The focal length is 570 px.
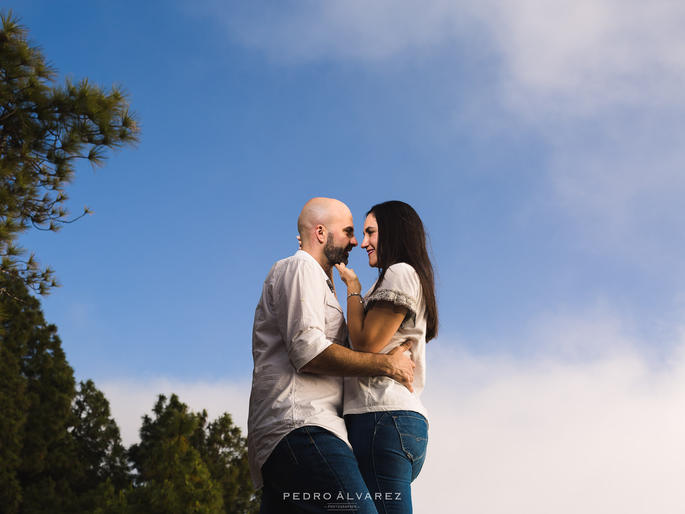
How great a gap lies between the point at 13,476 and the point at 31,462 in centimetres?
93

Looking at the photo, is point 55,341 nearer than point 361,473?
No

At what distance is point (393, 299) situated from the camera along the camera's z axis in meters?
2.71

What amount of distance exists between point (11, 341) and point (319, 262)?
15.8 m

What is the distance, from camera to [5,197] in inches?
257

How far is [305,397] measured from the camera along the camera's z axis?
2.52 meters

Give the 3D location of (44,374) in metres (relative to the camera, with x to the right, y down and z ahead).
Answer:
(-8.37, 3.32, 16.14)

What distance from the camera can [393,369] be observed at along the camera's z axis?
2.62 m

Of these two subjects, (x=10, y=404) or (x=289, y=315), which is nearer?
(x=289, y=315)

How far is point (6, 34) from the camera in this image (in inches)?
266

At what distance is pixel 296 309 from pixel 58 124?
19.3ft

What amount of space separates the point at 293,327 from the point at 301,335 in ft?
0.21

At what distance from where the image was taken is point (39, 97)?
6.90m

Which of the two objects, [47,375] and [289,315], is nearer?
[289,315]

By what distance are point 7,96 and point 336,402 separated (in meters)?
6.25

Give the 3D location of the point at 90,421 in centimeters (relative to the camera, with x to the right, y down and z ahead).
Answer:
(-761, 499, 1736)

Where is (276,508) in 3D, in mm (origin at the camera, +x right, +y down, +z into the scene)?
(-287, 1084, 2476)

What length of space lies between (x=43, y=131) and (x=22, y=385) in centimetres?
1043

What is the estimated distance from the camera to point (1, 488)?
44.4ft

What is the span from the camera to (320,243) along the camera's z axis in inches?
128

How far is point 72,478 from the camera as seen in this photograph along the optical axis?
51.4 feet

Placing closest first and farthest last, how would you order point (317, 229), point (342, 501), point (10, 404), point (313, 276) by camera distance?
point (342, 501) → point (313, 276) → point (317, 229) → point (10, 404)

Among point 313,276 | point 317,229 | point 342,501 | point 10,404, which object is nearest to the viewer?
point 342,501
